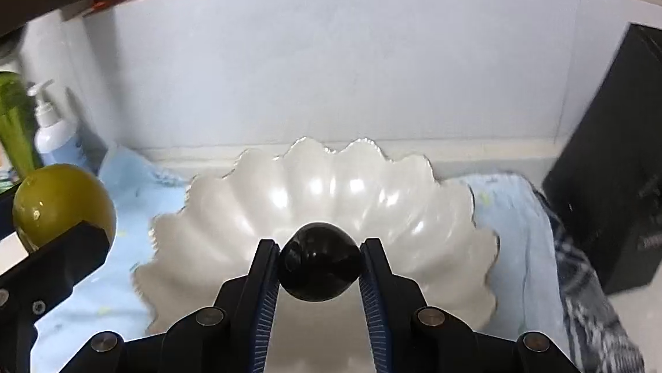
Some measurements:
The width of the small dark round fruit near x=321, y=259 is 2.8cm.
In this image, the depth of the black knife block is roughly 22.5cm.
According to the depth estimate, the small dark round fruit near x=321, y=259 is 11.0cm from the camera.
